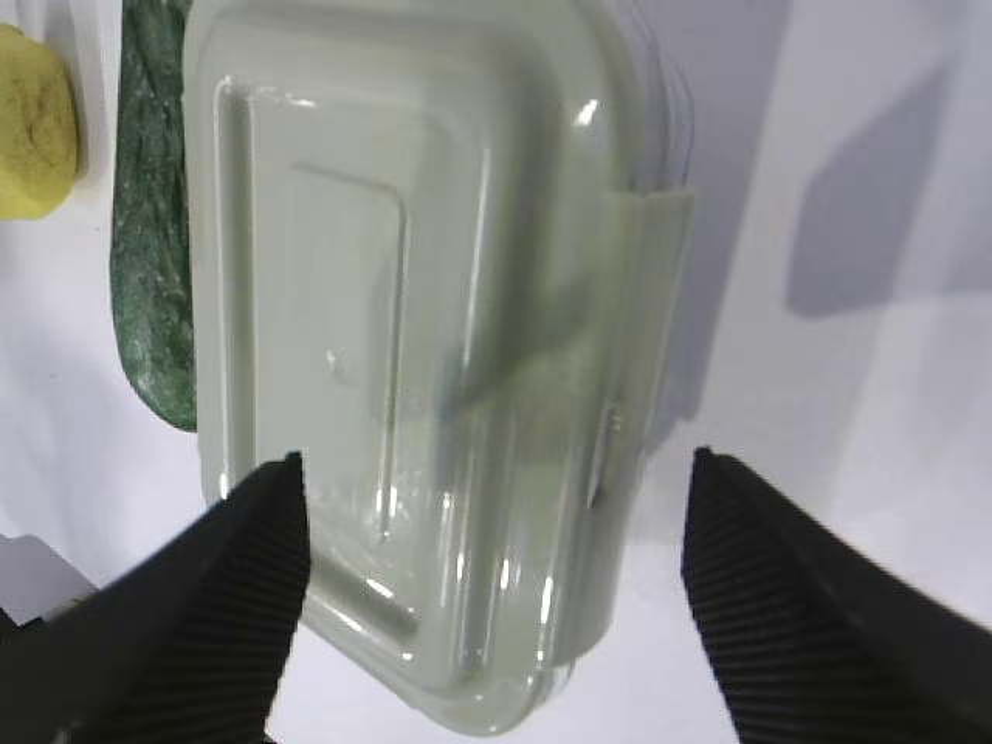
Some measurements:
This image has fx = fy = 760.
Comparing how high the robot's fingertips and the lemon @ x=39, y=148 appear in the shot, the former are lower.
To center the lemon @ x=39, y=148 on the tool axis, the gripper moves 6 in left and 1 in up.
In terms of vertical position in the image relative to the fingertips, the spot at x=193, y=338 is further up.
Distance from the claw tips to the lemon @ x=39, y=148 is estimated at 10 in.
